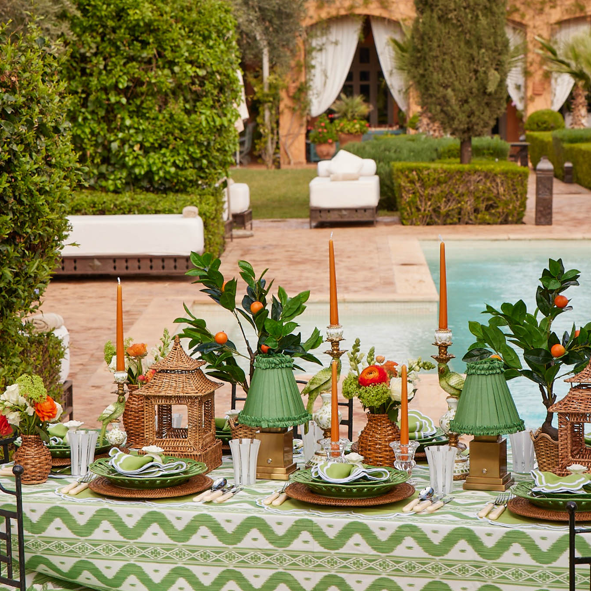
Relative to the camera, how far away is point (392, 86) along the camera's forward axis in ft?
90.5

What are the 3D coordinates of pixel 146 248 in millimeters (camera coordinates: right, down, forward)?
(-1496, -470, 10920)

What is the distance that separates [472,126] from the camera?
15.6m

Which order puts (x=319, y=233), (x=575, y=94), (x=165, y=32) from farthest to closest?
(x=575, y=94), (x=319, y=233), (x=165, y=32)

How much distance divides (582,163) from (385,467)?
18.7 meters

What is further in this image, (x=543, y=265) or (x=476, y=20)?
(x=476, y=20)

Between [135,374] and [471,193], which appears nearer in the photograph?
[135,374]

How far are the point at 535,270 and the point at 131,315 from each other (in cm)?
484

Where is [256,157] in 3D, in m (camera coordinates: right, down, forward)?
(-0.98, -3.50, 27.28)

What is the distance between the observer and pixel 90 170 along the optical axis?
457 inches

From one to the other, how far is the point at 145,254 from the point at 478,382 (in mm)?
8468

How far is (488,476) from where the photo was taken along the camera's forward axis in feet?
9.10

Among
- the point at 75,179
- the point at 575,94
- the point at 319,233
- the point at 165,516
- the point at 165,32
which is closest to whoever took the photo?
the point at 165,516

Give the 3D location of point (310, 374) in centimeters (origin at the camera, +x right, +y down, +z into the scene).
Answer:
(10, 53, 733)

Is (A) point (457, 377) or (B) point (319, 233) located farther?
(B) point (319, 233)

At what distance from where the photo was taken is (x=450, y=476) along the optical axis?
2733mm

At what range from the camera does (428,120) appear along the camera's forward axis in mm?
16002

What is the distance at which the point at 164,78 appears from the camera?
11.4 metres

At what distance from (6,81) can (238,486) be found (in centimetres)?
208

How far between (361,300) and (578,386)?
6466mm

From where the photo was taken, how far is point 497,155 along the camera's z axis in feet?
61.5

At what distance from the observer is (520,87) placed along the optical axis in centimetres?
2712

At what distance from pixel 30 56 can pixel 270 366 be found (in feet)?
6.75
